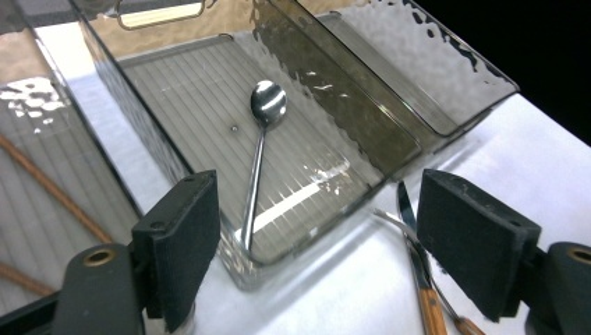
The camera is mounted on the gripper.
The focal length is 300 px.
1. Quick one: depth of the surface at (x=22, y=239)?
19.6 centimetres
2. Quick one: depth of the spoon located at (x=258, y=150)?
27.9 centimetres
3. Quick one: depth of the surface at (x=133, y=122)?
24.7 centimetres
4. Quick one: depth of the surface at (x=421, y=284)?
24.3 centimetres
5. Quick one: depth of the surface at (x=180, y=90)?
29.6 centimetres
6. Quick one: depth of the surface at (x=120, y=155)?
24.5 centimetres
